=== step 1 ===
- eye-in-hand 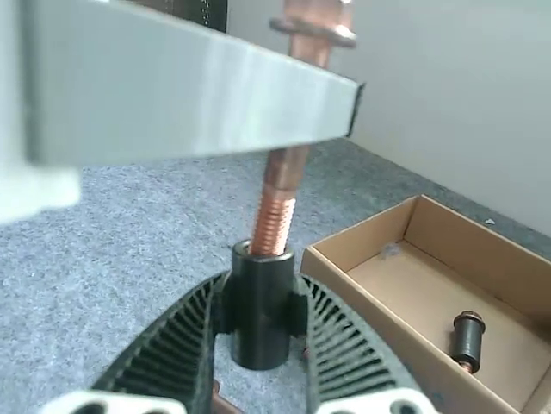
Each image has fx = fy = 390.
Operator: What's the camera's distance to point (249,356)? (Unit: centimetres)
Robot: 11.4 centimetres.
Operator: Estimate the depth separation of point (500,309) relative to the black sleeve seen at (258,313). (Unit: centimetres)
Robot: 20.5 centimetres.
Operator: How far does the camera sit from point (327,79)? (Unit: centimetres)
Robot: 8.4 centimetres.
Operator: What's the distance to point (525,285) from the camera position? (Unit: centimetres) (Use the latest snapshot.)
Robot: 30.5 centimetres.
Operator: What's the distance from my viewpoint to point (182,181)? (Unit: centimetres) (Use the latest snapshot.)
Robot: 42.8 centimetres.
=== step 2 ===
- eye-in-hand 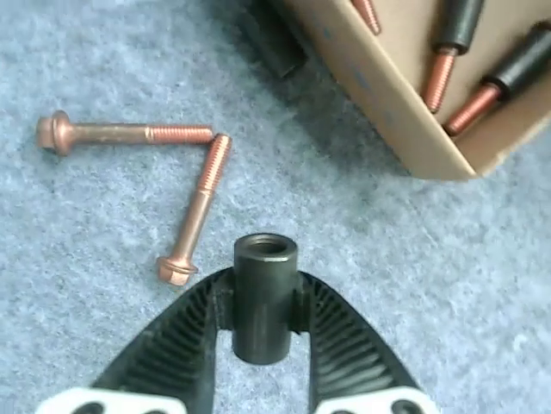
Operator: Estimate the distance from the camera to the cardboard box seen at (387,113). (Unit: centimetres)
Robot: 17.4 centimetres.
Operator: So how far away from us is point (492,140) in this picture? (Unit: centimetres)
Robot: 17.3 centimetres.
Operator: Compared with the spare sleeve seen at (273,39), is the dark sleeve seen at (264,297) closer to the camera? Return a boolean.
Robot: True
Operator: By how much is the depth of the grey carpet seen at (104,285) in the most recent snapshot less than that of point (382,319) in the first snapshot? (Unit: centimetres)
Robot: 3.6 centimetres.
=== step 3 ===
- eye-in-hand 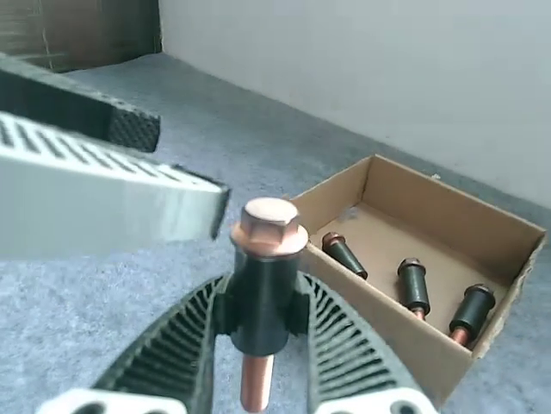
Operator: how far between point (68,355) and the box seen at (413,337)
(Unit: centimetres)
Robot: 19.8 centimetres.
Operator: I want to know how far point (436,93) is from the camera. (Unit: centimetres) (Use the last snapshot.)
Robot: 43.6 centimetres.
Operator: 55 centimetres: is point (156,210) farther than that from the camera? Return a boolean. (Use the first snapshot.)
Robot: False
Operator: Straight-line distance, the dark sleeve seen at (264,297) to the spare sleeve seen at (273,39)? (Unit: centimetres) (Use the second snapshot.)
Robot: 12.5 centimetres.
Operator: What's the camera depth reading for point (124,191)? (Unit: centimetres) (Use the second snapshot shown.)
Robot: 18.9 centimetres.
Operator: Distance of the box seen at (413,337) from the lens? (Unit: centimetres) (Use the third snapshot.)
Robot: 21.6 centimetres.
